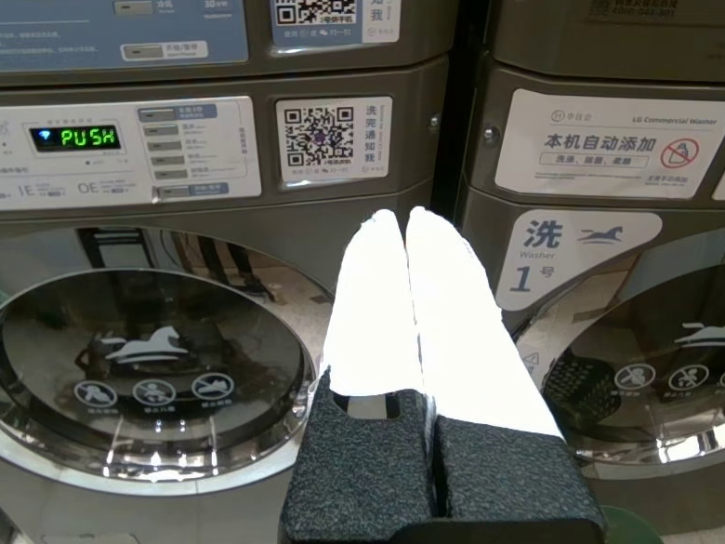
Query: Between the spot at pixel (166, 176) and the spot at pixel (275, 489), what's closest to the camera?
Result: spot at pixel (166, 176)
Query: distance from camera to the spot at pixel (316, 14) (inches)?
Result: 18.3
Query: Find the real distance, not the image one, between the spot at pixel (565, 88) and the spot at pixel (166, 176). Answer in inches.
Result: 14.1
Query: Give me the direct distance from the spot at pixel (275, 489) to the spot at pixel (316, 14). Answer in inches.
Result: 31.0
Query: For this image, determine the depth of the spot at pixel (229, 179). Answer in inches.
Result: 22.1
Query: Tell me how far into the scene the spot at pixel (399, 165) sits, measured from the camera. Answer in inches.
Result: 23.1
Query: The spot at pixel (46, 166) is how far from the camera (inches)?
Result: 20.6
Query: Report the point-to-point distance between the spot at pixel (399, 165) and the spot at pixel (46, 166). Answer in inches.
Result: 12.6
